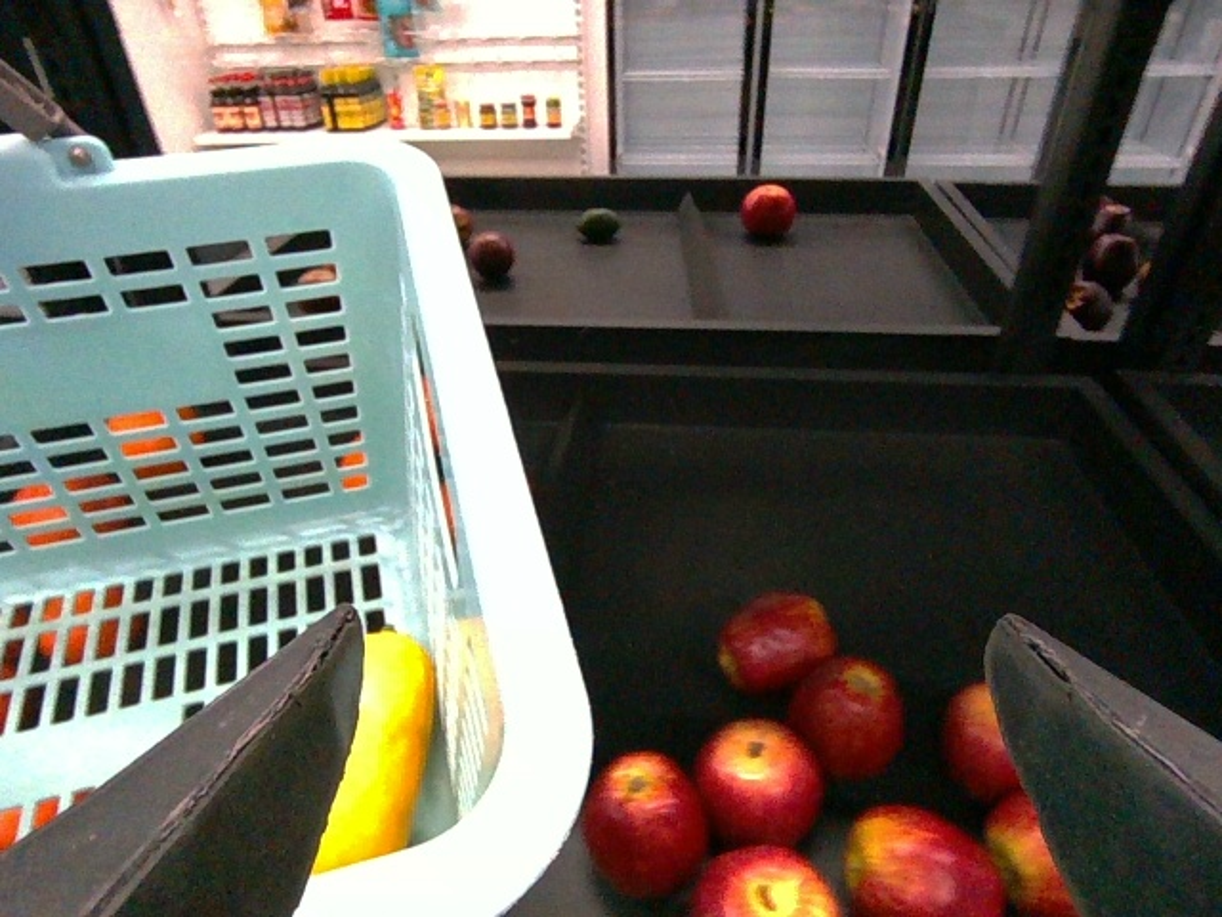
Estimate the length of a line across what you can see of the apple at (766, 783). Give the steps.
Actual size ≈ 8.3 cm
Opposite edges: (695, 783), (823, 783)
Size in the image = 823 - 695 = 128 px
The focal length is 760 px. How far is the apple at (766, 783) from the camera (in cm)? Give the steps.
Distance from the camera = focal length · actual size / size in the image = 760 · 8.3 / 128 = 49.3 cm
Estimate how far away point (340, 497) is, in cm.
39.0
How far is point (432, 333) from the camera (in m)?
0.234
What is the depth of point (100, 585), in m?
0.370
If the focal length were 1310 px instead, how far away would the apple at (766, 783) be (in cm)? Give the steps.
Distance from the camera = focal length · actual size / size in the image = 1310 · 8.3 / 128 = 84.9 cm
